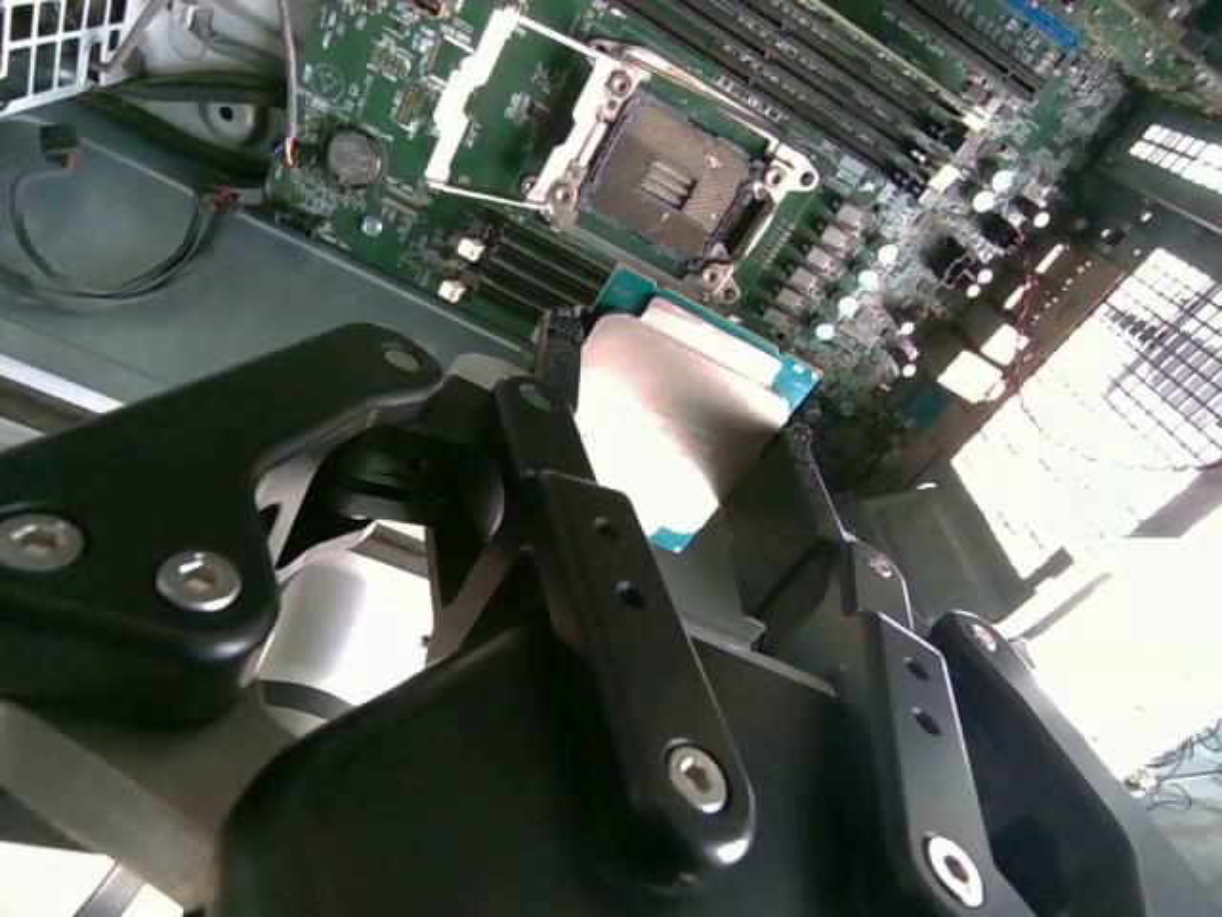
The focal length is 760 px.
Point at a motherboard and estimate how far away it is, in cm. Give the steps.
Position in the image: (821, 172)
Opposite edges: (281, 209), (1054, 209)
Apparent size = 1054 − 281 = 773 px
True size ≈ 31.4 cm
Distance from the camera = focal length × true size ÷ apparent size = 760 × 31.4 ÷ 773 = 30.9 cm
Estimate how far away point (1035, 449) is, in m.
0.29
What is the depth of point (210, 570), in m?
0.07
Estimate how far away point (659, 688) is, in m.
0.07
